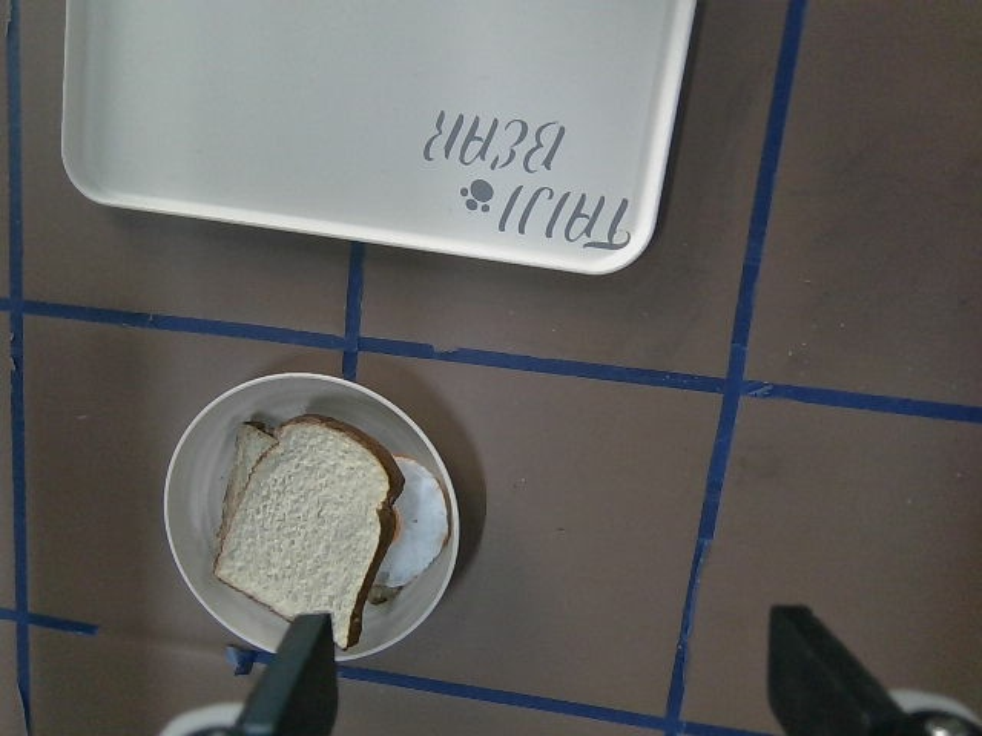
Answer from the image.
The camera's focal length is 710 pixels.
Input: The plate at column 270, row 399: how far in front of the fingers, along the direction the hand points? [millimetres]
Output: 312 millimetres
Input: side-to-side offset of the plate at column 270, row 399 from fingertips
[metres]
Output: Left by 0.160 metres
